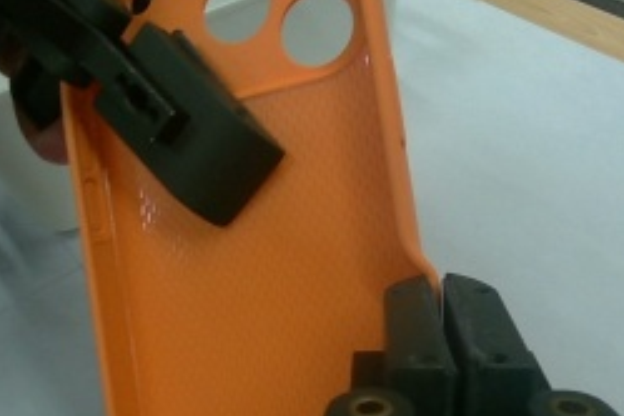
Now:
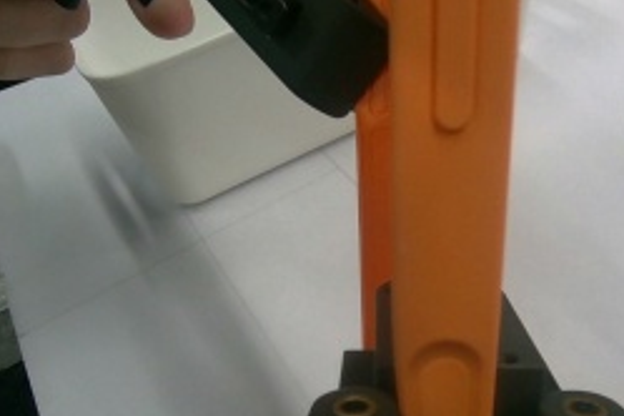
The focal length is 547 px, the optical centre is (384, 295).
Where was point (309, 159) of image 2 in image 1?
hidden
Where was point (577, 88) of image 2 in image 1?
[445, 104]
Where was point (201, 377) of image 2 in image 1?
[88, 406]
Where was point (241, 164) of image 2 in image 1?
hidden
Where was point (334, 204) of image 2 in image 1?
hidden
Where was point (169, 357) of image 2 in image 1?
[51, 389]
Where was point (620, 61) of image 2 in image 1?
[481, 78]
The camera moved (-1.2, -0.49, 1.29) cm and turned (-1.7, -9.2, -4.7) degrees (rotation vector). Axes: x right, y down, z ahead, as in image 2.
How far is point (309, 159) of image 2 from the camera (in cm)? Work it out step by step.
Match in image 1: hidden, so can't triangulate
Estimated depth ~ 34.4 cm
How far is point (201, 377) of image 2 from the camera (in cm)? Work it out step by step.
Match in image 1: (88, 406)
Lens distortion: small
Corrected for the turn = (88, 406) rotated by (1.7, 9.2, 4.7) degrees = (188, 363)
Shift in y = 363 - 377 = -14 px
Pixels from centre = 363 - 295 = 68 px
Depth = (focal length * move down - pixels from centre * move ahead) / shift = (547 * (-0.49) - 68 * 1.29) / (-14) = (-268.03 - 87.72) / (-14) = -355.75 / (-14) = 25.4 cm
